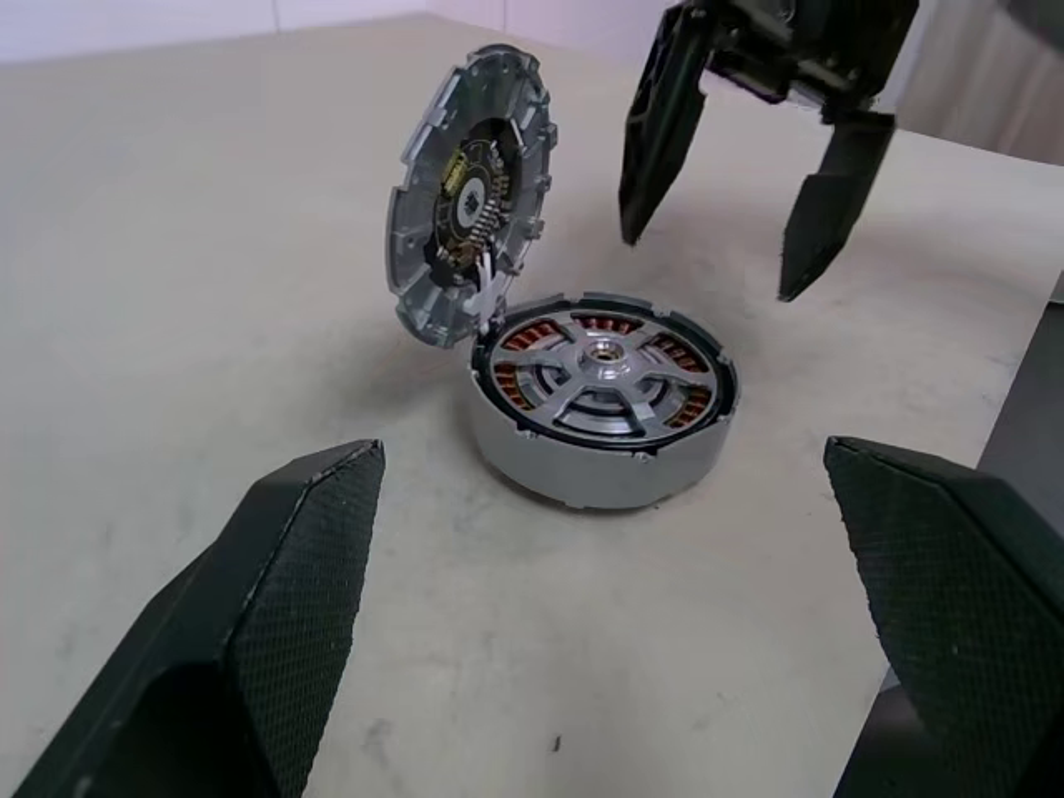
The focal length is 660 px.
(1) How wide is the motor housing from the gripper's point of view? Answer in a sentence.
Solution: I'd put it at 8.5 cm.
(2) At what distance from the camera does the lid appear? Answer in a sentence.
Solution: Its depth is about 19.9 cm.
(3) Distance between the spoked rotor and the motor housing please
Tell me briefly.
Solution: roughly 5.1 cm
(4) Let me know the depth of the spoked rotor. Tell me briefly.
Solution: Around 22.8 cm.
